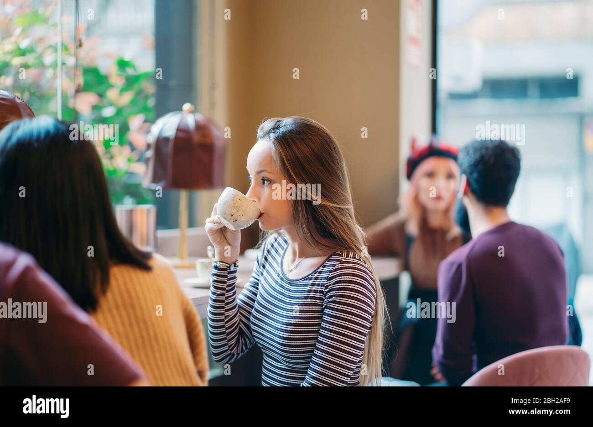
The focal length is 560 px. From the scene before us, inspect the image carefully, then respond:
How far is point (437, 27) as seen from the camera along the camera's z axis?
282cm

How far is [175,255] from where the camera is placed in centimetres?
220

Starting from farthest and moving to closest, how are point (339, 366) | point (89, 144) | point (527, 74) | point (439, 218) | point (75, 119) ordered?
point (527, 74) > point (439, 218) > point (75, 119) > point (339, 366) > point (89, 144)

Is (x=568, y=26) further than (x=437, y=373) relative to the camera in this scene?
Yes

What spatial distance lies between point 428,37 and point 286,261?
1956 mm

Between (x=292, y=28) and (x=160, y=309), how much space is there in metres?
1.37

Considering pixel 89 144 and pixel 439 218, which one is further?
pixel 439 218

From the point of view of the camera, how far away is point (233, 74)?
2479mm

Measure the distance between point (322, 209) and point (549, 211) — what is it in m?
4.26

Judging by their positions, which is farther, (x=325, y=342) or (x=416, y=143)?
(x=416, y=143)

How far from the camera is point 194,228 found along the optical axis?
2459 mm

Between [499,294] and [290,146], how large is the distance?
0.71m

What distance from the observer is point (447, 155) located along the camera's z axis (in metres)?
2.33

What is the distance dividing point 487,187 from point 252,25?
3.91 ft

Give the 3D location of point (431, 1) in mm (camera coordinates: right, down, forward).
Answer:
(667, -1046, 2783)

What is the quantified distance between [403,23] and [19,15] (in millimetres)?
1443

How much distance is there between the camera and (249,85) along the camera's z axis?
2.40m

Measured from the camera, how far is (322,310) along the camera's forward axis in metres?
1.07

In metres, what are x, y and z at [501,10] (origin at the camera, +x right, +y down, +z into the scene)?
(1.25, -1.24, 3.46)

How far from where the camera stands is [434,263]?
2.29 m

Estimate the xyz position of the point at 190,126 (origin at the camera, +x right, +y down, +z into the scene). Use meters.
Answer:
(-0.35, -0.29, 1.85)

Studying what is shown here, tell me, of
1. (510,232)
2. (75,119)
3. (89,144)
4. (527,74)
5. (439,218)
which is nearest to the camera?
(89,144)

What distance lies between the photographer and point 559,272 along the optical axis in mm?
1483
